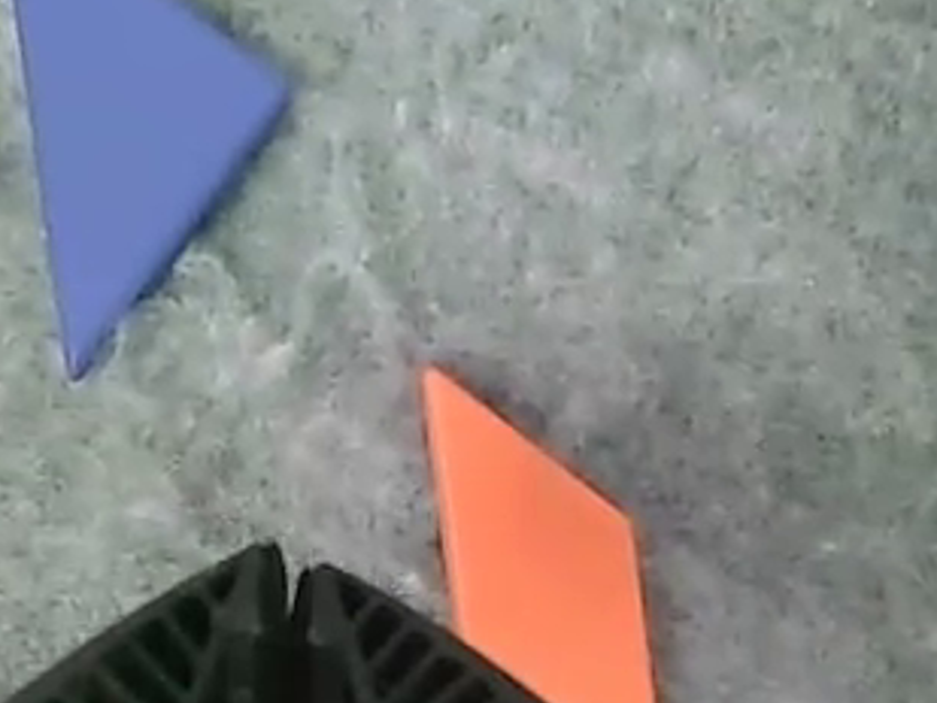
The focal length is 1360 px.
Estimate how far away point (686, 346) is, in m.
0.194
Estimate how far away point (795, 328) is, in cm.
19.6
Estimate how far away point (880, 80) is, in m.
0.199
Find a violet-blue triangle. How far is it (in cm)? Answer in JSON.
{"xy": [128, 104], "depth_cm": 18.0}
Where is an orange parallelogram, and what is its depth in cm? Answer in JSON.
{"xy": [547, 568], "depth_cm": 18.4}
